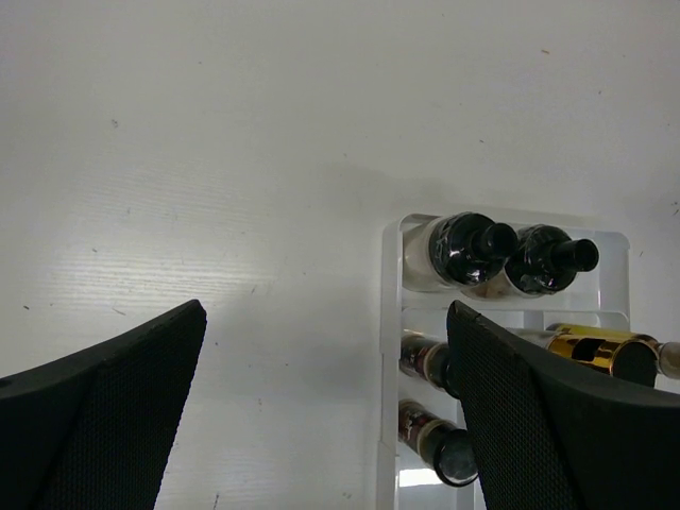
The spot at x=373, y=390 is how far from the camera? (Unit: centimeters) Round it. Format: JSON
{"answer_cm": 41}
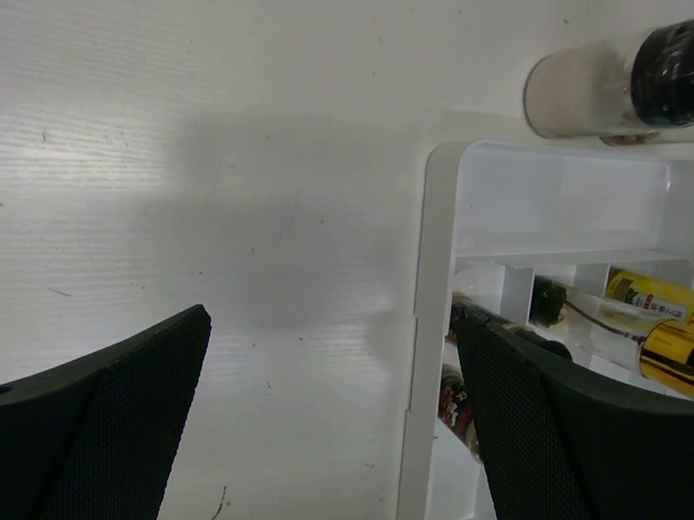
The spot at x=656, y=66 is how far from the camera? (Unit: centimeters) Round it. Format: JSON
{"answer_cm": 24}
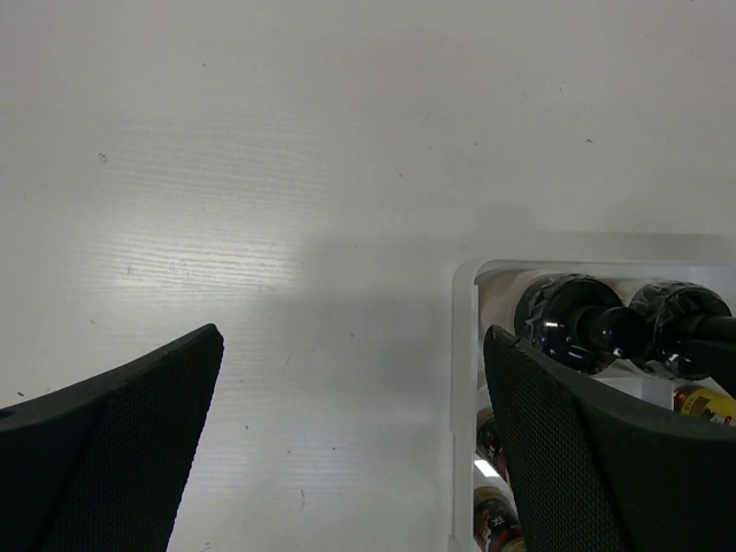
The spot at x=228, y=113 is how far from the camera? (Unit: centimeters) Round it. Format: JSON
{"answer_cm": 33}
